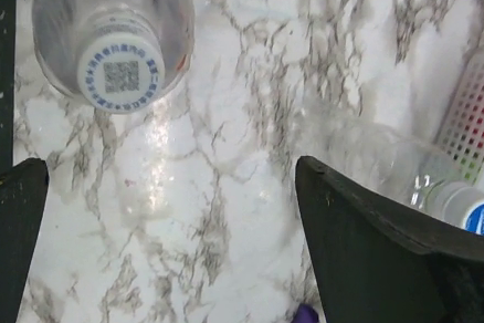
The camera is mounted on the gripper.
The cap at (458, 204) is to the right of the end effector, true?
yep
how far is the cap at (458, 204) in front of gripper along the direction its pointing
1.5 in
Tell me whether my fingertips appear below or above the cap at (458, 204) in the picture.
above
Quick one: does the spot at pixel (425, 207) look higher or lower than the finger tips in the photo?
lower
